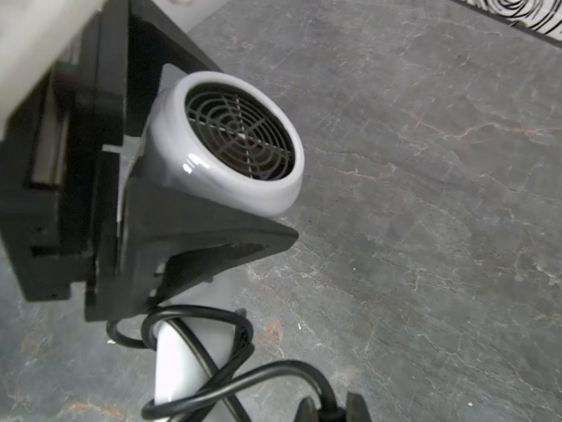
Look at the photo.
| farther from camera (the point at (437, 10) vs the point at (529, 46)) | the point at (437, 10) |
